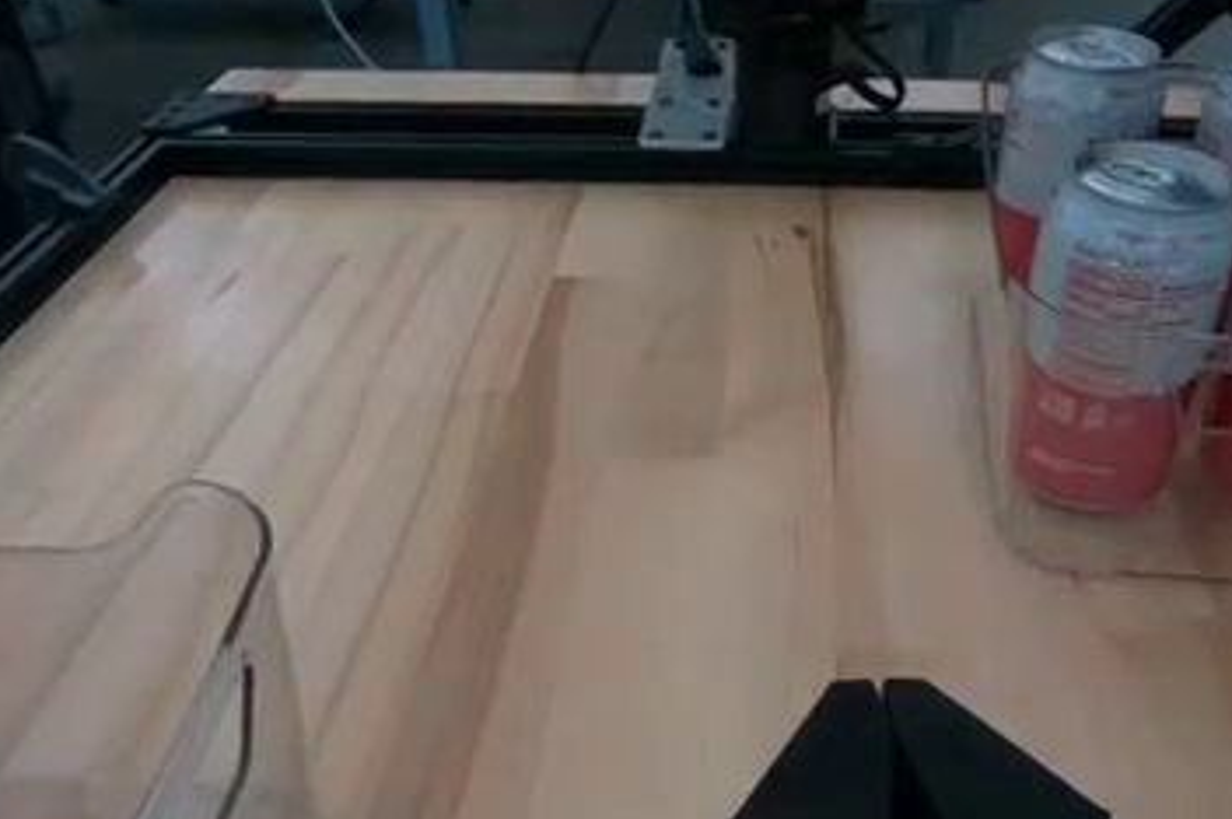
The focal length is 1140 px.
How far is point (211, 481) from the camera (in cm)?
45.1
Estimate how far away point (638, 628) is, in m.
0.394
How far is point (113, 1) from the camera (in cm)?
334.2
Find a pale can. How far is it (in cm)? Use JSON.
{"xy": [1090, 78], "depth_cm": 42.6}
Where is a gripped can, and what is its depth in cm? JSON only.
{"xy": [1121, 299], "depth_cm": 35.6}
